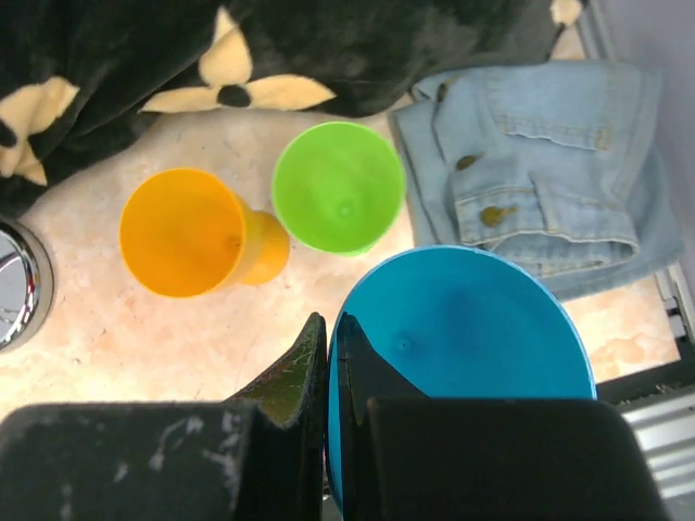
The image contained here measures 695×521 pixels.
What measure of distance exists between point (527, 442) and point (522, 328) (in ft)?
0.431

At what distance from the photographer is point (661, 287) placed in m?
0.423

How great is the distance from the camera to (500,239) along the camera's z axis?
36.2 cm

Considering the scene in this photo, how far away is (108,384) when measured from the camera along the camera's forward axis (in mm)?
435

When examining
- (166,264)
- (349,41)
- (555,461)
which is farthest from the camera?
(349,41)

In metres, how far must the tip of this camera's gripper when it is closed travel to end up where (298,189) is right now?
0.176

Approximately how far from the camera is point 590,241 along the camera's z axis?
1.223ft

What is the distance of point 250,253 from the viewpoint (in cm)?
28.9

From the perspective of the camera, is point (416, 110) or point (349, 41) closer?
point (349, 41)

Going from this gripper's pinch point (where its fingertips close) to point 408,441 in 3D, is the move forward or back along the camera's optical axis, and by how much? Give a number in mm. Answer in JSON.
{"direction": "back", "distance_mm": 117}

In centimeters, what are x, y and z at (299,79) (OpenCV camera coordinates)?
(-4.1, -15.6, 36.0)

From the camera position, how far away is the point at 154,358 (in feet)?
1.424

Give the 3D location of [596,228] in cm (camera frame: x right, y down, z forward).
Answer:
(22.2, -3.2, 37.6)

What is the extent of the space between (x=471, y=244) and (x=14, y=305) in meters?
0.447

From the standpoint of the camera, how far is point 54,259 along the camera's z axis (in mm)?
439

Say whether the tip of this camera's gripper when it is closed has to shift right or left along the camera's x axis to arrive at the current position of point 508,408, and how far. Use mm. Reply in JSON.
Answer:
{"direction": "right", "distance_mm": 17}

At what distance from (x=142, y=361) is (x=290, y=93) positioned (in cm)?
30.3

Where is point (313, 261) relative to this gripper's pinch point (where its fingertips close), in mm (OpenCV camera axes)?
(-31, -23, 282)

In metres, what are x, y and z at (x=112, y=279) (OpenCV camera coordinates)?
(-0.243, 0.016, 0.437)

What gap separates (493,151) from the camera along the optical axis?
0.378 metres

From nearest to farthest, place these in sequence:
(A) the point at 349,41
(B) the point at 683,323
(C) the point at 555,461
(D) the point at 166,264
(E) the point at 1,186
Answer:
(C) the point at 555,461, (D) the point at 166,264, (A) the point at 349,41, (E) the point at 1,186, (B) the point at 683,323

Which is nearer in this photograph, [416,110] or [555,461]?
[555,461]

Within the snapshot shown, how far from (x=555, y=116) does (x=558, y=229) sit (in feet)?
0.401

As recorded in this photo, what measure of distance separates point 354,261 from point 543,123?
223 millimetres

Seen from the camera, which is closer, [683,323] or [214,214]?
[214,214]

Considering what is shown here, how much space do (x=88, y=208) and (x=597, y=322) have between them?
53.3 cm

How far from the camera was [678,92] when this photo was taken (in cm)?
38.6
